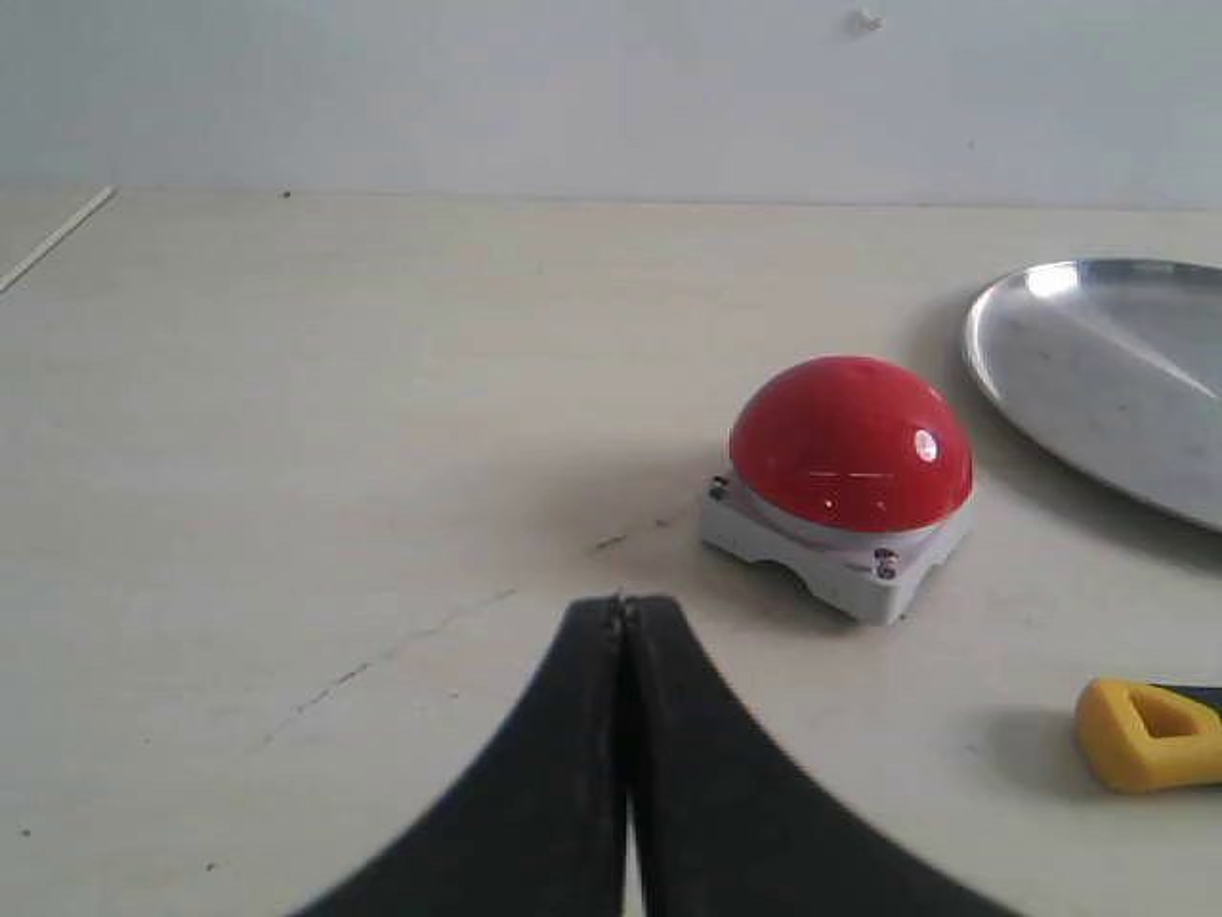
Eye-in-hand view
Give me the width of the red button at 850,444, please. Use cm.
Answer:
8.9 centimetres
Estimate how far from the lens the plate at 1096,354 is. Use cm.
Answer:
51.0 centimetres
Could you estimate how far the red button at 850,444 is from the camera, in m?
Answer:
0.317 metres
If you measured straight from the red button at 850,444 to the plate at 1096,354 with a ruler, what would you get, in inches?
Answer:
10.6 inches
